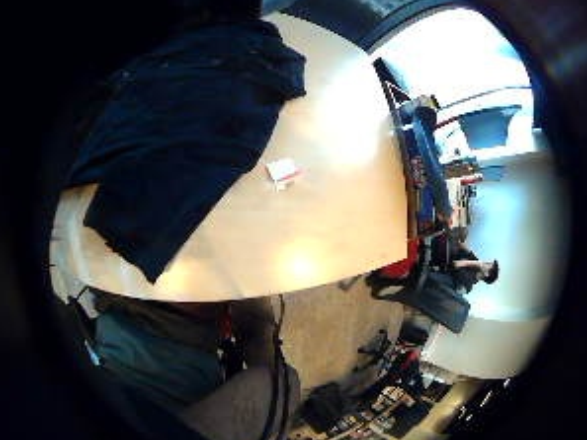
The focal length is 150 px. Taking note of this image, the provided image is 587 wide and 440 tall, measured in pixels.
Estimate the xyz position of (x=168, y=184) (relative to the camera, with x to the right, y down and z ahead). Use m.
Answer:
(-0.128, -0.034, 0.127)

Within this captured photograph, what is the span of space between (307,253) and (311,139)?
173mm

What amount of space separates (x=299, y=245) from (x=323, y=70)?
1.152 ft

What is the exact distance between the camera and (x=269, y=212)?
0.19m

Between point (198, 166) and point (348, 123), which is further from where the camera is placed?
point (348, 123)

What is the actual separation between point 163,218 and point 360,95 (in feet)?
1.42

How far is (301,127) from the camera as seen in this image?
20.6cm

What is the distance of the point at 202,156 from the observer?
0.14 m

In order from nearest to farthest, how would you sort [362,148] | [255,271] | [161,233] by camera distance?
[161,233] → [255,271] → [362,148]

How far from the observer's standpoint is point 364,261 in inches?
10.54

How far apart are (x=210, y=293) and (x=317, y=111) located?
31.1 cm

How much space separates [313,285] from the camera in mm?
222

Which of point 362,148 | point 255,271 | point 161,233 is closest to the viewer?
point 161,233

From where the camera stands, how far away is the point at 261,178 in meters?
0.19

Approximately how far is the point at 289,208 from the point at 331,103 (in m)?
0.21

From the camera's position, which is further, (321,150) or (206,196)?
(321,150)

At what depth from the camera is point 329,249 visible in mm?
232

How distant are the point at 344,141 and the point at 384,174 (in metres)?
0.12

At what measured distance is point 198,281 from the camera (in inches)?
6.17

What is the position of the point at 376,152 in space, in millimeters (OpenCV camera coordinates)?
(177, -141, 280)

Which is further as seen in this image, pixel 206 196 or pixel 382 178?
pixel 382 178

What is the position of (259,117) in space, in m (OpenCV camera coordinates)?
(-0.044, -0.131, 0.167)

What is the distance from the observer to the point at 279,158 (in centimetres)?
19.5
